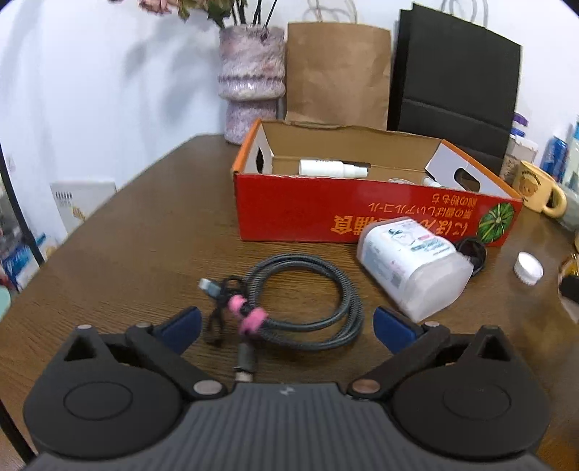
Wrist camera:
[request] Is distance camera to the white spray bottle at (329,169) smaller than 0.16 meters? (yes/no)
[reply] No.
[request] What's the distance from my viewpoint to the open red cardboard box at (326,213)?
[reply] The depth is 23.6 centimeters.
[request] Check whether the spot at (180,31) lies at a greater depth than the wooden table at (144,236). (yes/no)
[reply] Yes.
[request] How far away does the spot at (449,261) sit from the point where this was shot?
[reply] Roughly 17.7 centimeters from the viewpoint.
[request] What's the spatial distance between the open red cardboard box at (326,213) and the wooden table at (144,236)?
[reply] I get 18.9 centimeters.
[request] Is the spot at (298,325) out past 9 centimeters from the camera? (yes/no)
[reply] Yes.
